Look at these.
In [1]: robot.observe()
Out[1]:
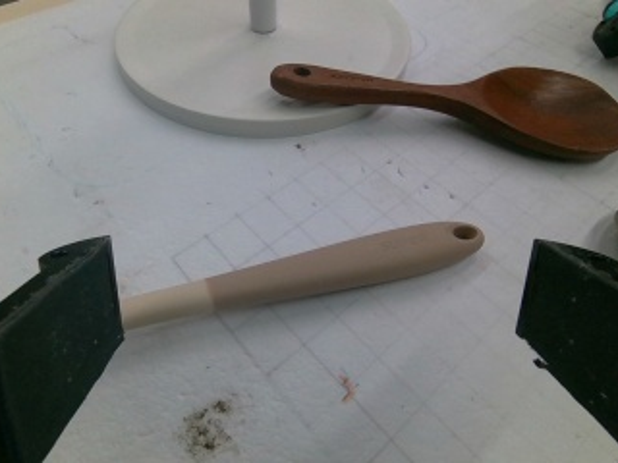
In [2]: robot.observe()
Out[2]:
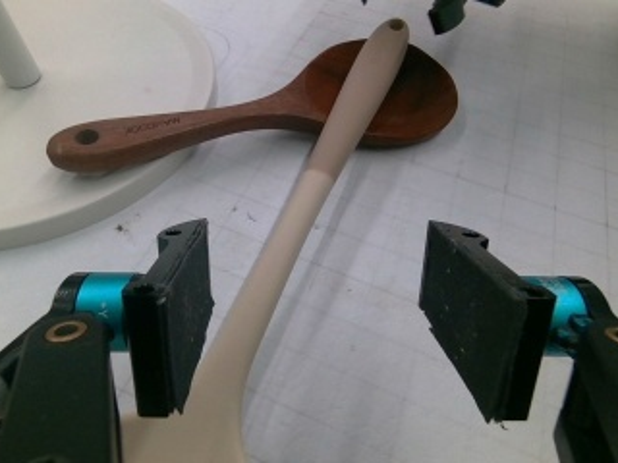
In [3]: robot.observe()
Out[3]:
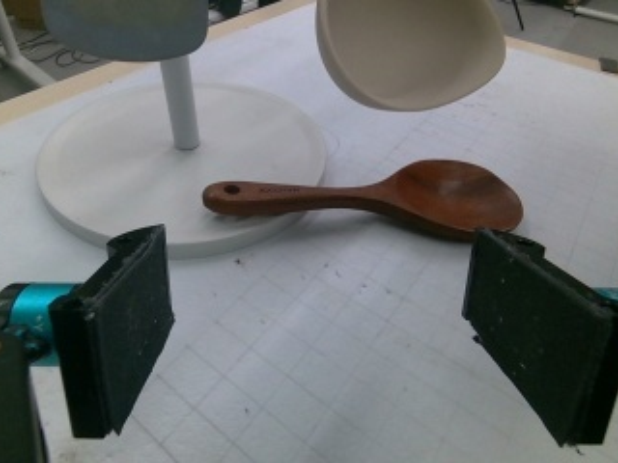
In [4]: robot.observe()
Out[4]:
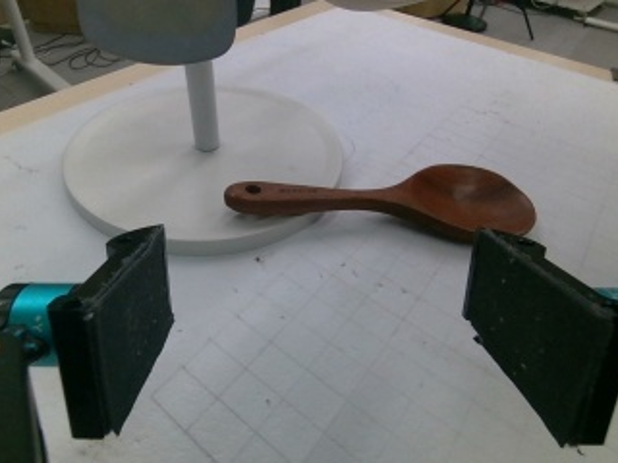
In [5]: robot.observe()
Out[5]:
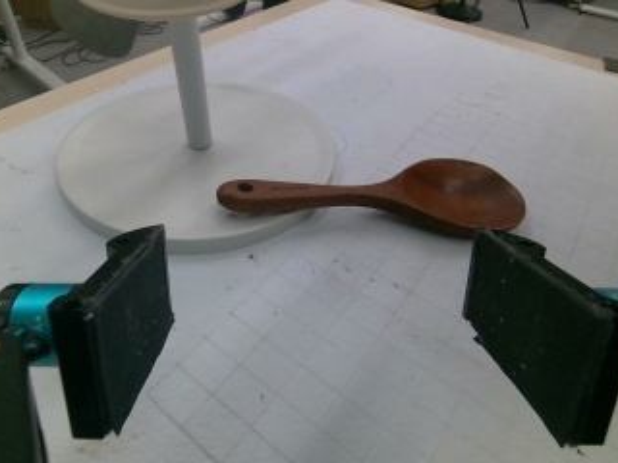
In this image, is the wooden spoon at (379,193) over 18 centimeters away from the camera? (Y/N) Y
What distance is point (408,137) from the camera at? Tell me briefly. 37.4 centimeters from the camera.
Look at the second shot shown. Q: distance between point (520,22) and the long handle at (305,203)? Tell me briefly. Straight line: 24.7 centimeters.
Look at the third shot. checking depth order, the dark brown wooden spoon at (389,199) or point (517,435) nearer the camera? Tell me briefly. Going with point (517,435).
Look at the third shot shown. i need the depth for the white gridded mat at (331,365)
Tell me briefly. The camera is 20.7 centimeters from the white gridded mat at (331,365).
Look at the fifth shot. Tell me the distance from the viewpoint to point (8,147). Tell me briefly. Roughly 31.0 centimeters from the viewpoint.
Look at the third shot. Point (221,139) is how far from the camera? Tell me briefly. It's roughly 31.6 centimeters from the lens.
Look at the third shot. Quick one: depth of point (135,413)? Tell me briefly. About 17.9 centimeters from the camera.
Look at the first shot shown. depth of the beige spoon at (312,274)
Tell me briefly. Looks like 17.8 centimeters.
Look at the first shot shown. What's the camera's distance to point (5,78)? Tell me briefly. The depth is 26.2 centimeters.
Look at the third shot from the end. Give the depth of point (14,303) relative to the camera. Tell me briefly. It's 7.3 centimeters away.
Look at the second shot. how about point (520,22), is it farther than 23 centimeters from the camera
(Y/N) Y
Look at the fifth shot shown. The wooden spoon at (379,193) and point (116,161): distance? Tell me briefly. Approximately 18.8 centimeters.
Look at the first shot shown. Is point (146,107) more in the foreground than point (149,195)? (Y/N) N
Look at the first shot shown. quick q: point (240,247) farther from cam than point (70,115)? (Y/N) N
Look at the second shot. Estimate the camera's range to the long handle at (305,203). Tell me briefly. Around 18.3 centimeters.
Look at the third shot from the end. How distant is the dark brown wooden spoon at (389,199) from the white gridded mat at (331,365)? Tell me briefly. roughly 11.4 centimeters
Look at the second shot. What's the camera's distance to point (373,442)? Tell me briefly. Its depth is about 14.6 centimeters.
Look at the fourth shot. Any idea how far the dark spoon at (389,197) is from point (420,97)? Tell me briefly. Roughly 20.9 centimeters in a straight line.
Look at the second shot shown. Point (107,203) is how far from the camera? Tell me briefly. It's roughly 18.1 centimeters from the lens.
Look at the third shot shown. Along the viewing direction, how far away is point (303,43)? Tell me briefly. That's 49.4 centimeters.
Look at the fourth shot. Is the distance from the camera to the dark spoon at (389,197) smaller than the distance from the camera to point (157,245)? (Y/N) N
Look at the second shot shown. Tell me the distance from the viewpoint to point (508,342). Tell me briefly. Depth: 7.5 centimeters.
